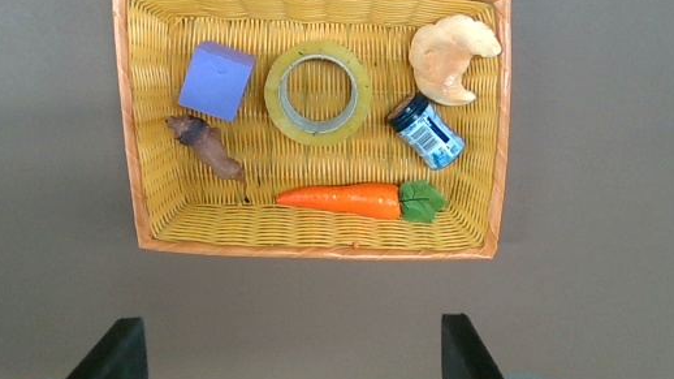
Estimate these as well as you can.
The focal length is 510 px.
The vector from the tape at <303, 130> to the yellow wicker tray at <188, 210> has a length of 174 mm.
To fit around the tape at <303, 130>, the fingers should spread 110 mm.
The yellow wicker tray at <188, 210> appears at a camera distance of 588 mm.
